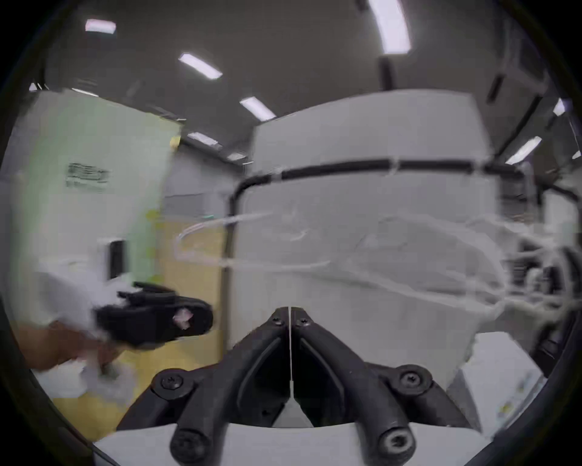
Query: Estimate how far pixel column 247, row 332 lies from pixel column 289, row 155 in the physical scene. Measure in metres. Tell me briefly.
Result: approx 0.917 meters
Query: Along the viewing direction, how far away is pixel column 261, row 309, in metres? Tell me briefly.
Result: 0.755 meters from the camera.
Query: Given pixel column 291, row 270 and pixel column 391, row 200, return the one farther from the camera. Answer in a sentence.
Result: My answer is pixel column 291, row 270.
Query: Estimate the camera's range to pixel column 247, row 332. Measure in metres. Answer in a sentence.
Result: The camera is 0.782 meters from pixel column 247, row 332.
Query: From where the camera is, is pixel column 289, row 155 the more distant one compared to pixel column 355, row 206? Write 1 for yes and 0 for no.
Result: 1
